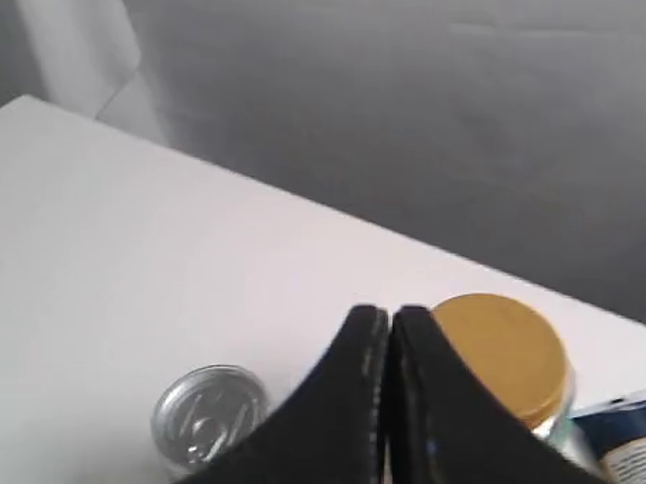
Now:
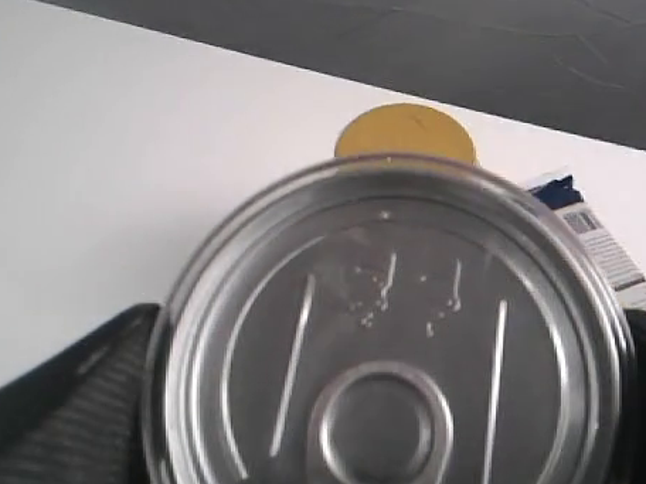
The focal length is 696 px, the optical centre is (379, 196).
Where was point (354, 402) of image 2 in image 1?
out of view
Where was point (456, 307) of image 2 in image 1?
out of view
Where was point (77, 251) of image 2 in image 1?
[155, 397]
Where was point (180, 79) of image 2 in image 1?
[287, 237]
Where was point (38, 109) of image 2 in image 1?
[155, 251]
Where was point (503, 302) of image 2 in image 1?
out of view
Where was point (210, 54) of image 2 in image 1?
[319, 215]
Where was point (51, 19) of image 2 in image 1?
[186, 169]
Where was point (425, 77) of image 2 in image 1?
[536, 256]
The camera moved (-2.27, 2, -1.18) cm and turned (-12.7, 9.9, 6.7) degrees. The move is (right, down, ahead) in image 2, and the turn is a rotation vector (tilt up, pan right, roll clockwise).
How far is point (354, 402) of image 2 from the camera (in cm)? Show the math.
Same point in image 1: out of view, so can't triangulate
Estimated depth ≈ 10.0 cm
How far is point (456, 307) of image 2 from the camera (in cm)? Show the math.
Same point in image 1: out of view, so can't triangulate
Estimated depth ≈ 10.5 cm
